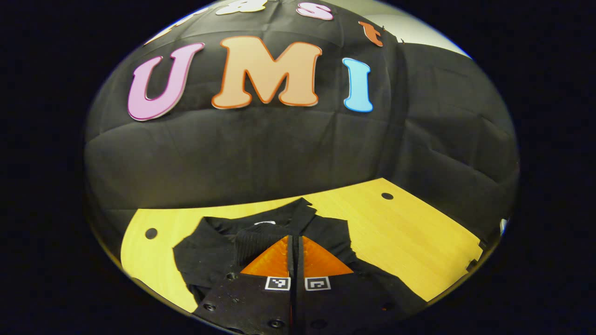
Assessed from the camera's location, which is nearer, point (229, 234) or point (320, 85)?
point (229, 234)

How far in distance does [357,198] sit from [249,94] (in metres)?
0.513

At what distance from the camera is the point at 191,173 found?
1.229 feet

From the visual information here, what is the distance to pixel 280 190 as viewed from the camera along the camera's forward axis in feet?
1.696

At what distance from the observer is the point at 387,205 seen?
1.401ft

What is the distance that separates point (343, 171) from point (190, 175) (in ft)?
1.827

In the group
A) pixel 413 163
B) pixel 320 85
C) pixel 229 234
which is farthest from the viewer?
pixel 413 163

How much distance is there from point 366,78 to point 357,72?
1.96 inches

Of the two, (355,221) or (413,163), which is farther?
(413,163)

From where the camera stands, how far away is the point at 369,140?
1.792 ft

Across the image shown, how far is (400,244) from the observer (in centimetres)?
24.9

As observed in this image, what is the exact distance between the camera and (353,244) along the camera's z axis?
0.282 metres

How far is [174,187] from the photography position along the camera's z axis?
0.362 meters

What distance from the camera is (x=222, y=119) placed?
34.7 centimetres

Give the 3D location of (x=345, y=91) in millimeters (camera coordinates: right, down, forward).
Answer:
(165, -303, 426)

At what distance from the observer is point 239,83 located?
0.312 m

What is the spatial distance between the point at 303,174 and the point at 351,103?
13.47 inches

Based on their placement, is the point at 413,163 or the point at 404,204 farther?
the point at 413,163

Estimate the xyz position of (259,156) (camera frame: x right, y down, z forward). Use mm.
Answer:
(-116, -43, 436)

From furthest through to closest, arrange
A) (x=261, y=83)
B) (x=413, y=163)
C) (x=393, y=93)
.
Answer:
1. (x=413, y=163)
2. (x=393, y=93)
3. (x=261, y=83)

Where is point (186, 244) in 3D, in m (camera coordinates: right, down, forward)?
(-0.255, 0.197, 0.221)

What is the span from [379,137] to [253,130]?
0.512 meters

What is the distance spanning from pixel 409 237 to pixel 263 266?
1.282ft
